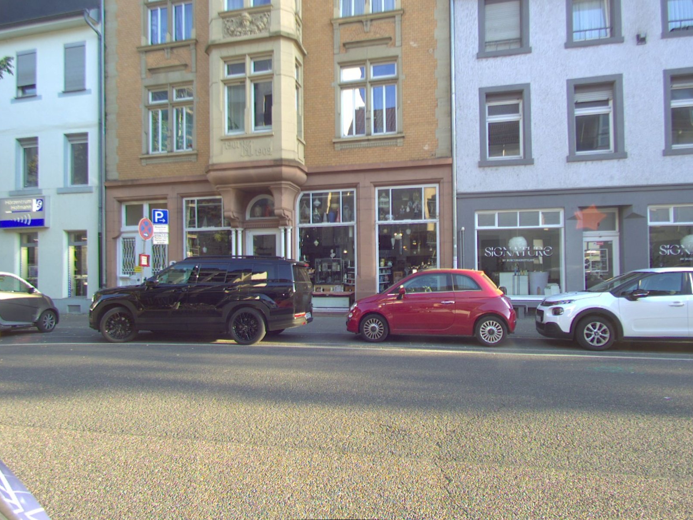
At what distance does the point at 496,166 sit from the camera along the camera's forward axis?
12303 millimetres

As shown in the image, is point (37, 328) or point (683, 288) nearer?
point (683, 288)

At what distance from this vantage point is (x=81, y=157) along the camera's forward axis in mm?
15613

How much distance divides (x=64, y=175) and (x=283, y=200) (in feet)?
29.3

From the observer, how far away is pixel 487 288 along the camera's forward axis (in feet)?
27.7

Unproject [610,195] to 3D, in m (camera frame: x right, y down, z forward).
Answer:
(7.08, -1.68, 11.68)

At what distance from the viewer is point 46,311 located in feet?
36.2

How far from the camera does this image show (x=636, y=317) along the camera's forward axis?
7645 millimetres

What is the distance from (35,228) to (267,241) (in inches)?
340

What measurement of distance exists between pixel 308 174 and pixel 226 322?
6328 mm

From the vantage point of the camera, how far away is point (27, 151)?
656 inches

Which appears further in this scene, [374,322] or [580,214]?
[580,214]

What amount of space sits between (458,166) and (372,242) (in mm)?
3273

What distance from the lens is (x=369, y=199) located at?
13081mm

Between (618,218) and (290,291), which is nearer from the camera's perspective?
(290,291)

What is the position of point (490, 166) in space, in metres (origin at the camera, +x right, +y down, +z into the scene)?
(4.10, -2.58, 12.34)

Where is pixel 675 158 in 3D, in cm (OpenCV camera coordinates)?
(859, -258, 1137)

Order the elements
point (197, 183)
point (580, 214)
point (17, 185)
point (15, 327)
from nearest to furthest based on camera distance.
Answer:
1. point (15, 327)
2. point (580, 214)
3. point (197, 183)
4. point (17, 185)

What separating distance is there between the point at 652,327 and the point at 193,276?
9.41 m

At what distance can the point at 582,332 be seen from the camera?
779cm

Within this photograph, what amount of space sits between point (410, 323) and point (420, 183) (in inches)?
217

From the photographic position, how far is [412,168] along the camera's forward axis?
12.8m

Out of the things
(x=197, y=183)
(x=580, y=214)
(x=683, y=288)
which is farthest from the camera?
(x=197, y=183)
